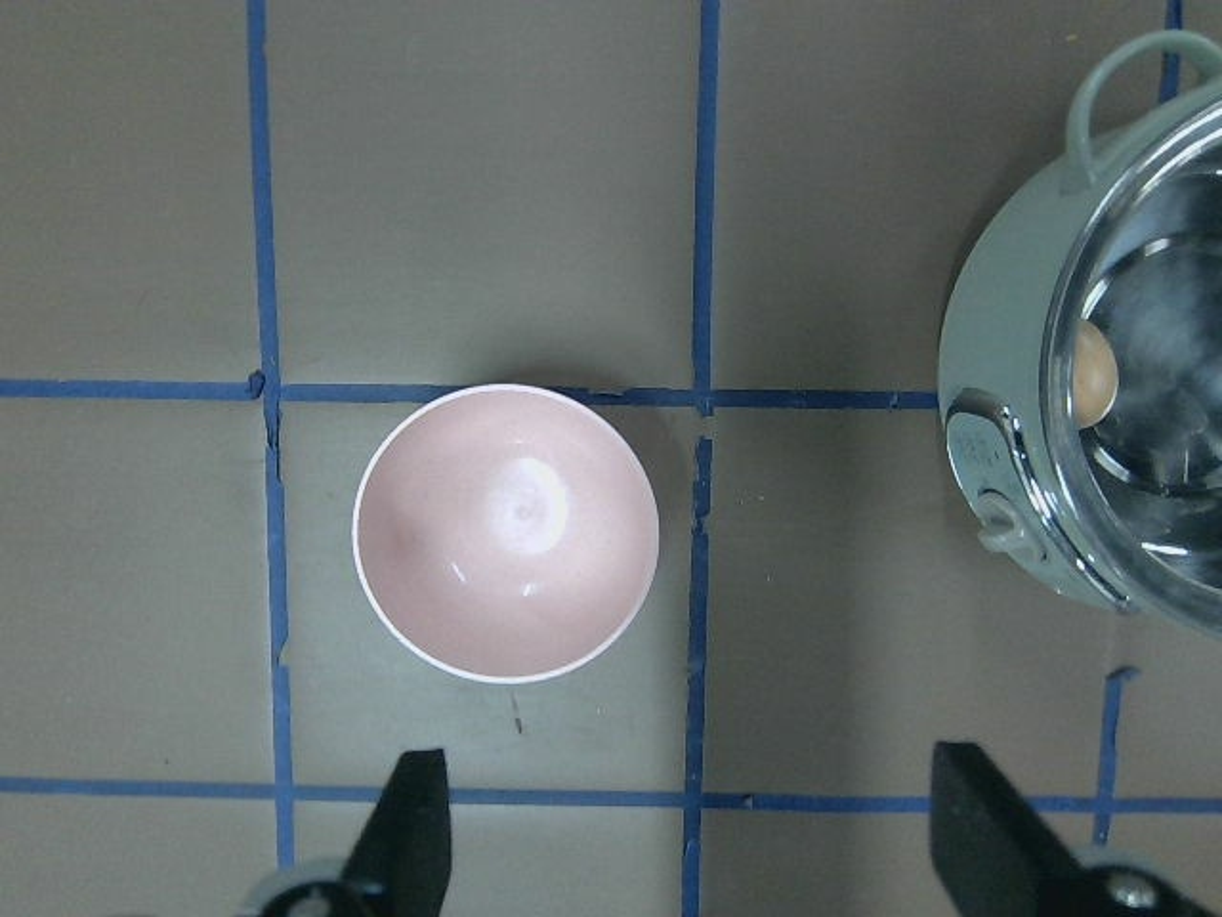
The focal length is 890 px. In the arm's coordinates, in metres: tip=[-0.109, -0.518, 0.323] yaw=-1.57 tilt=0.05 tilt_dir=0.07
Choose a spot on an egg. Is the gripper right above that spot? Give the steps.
Egg: at (1096, 373)
Spot straight below the gripper: (648, 546)
Offset right in the image ≈ 0.210 m
Offset up in the image ≈ 0.078 m
Image right, in the arm's axes = (cos(yaw), sin(yaw)) = (cos(-1.57), sin(-1.57)) = (0.001, -1.000)
Image up, in the arm's axes = (-sin(yaw), cos(yaw)) = (1.000, 0.001)
Move = offset right × image right + offset up × image up = 0.210 × (0.001, -1.000) + 0.078 × (1.000, 0.001) = (0.078, -0.210) m
Target = tip + move = (-0.109, -0.518) + (0.078, -0.210) = (-0.031, -0.728) m
Distance to move = √(0.078² + (-0.210)²) = 0.224 m
Lined up (within 0.02 m)? 0.224 ≥ 0.02, so no
